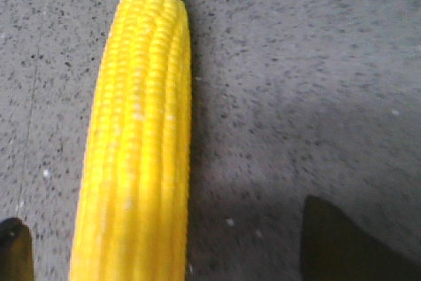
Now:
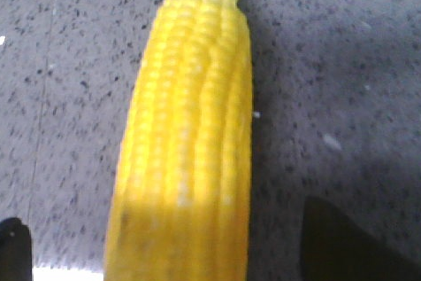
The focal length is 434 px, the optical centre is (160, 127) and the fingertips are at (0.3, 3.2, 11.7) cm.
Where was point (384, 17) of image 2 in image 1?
[288, 6]
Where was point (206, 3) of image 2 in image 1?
out of view
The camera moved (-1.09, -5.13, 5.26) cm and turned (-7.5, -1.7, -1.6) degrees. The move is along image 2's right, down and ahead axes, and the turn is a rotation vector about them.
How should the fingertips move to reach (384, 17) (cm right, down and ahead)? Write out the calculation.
Match in image 1: (288, 6)
Lens distortion: small
With the camera's turn undone = (288, 6) rotated by (7.5, 1.7, 1.6) degrees = (313, -55)
Disparity in y = -55 − 17 = -72 px
Pixels from centre = -55 − 127 = -182 px
Depth = (focal length × move down − pixels from centre × move ahead) / disparity = (434 × (-5.13) − (-182) × 5.26) / (-72) = (-2226.42 − (-957.32)) / (-72) = -1269.1 / (-72) = 17.6 cm
Right of the camera = (x − centre x) × depth / focal length = (384 − 160) × 17.6 / 434 = 9.1 cm
Down from the camera = (y − centre y) × depth / focal length = (17 − 127) × 17.6 / 434 = -4.5 cm
Offset = (right, down, depth) − fingertips = (9.1, -4.5, 17.6) − (0.3, 3.2, 11.7) = (8.8, -7.7, 5.9) cm
Is that point where the fingertips would close? no
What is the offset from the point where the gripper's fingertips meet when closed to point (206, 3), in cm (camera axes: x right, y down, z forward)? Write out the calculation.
Match in image 1: out of view, so can't triangulate
Estimated depth ≈ 15.1 cm
Right of the camera = (x − centre x) × depth / focal length = (206 − 160) × 15.1 / 434 = 1.6 cm
Down from the camera = (y − centre y) × depth / focal length = (3 − 127) × 15.1 / 434 = -4.3 cm
Offset = (right, down, depth) − fingertips = (1.6, -4.3, 15.1) − (0.3, 3.2, 11.7) = (1.3, -7.5, 3.4) cm
Is that point where the fingertips would close? no
